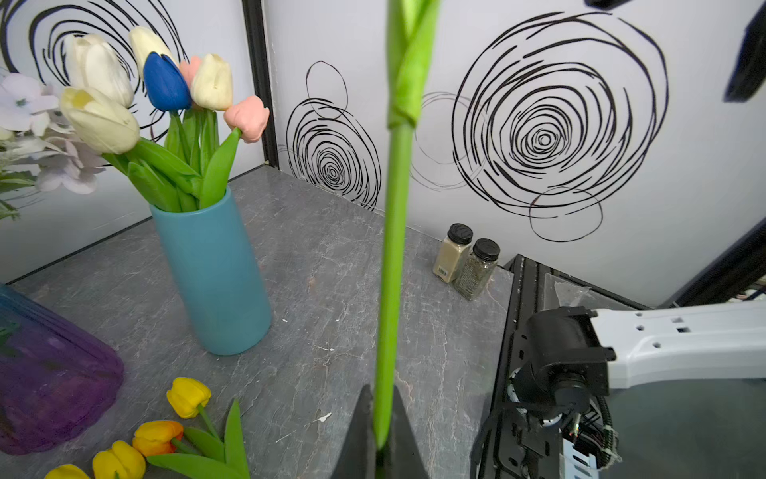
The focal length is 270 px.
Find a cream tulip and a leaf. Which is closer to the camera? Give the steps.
Cream tulip: pixel (102, 120), depth ≈ 17.6 cm
Leaf: pixel (206, 443), depth ≈ 29.5 cm
Compare the depths: 17.6 < 29.5
Closer: cream tulip
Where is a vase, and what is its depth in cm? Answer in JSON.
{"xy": [203, 238], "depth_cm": 26.3}
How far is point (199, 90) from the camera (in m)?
0.237
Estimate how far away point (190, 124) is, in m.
0.260
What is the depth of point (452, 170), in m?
0.588
